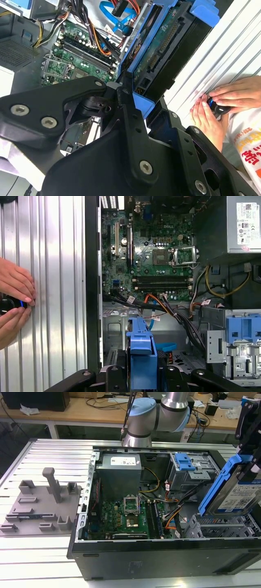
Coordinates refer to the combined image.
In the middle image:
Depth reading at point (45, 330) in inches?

17.7 inches

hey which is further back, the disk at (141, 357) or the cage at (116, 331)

the cage

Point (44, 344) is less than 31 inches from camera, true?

yes

